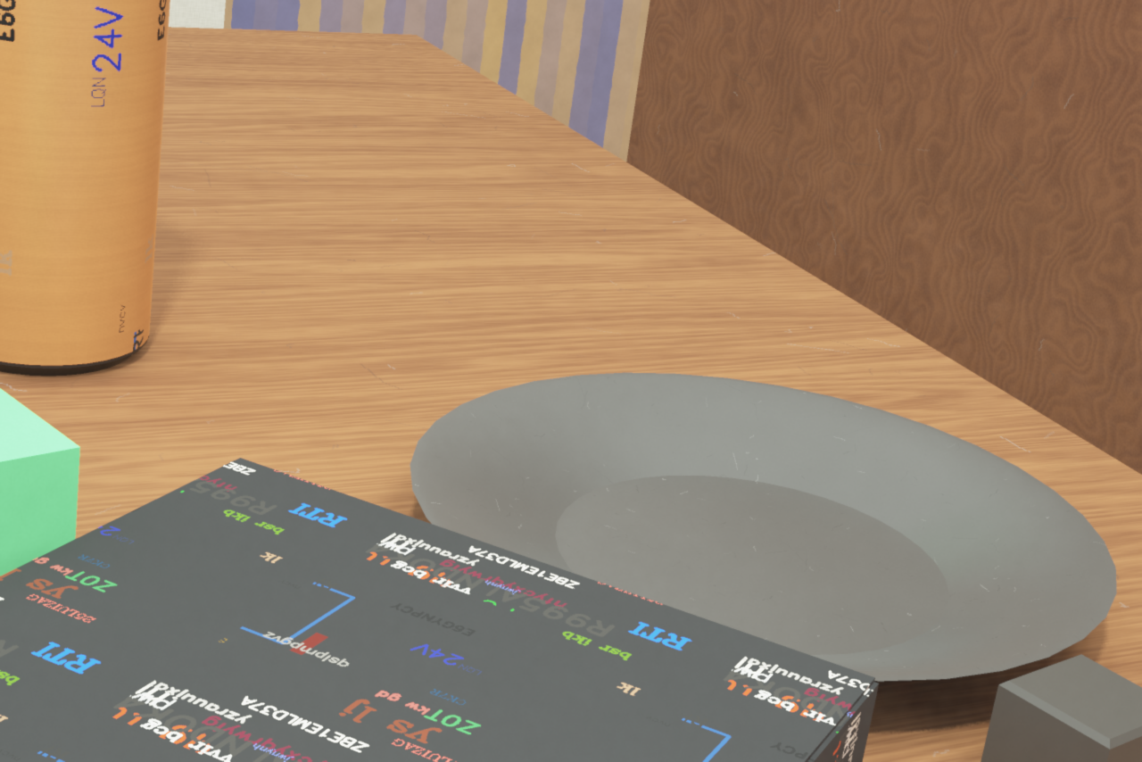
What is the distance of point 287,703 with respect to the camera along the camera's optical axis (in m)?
0.38

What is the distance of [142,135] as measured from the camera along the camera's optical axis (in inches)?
23.29

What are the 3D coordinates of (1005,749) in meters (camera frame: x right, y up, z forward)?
(0.096, -0.081, 0.451)

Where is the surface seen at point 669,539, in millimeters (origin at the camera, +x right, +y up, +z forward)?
(26, -42, 544)

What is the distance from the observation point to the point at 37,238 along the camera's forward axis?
583mm

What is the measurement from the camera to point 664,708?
398 mm

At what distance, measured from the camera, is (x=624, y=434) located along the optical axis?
591 millimetres

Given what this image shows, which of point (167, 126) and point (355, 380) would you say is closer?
point (355, 380)

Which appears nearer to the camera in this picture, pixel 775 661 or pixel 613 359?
pixel 775 661

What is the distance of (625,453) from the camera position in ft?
1.92

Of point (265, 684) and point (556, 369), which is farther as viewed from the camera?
point (556, 369)

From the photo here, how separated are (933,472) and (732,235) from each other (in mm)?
271

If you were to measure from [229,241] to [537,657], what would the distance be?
1.216 feet

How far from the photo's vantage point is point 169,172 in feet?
2.68

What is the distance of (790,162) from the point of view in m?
1.08

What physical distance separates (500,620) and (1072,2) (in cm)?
56.0

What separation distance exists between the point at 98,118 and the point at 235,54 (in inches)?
18.21

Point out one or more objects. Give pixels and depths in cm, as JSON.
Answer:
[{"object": "plate", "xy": [775, 517], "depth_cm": 56.6}]
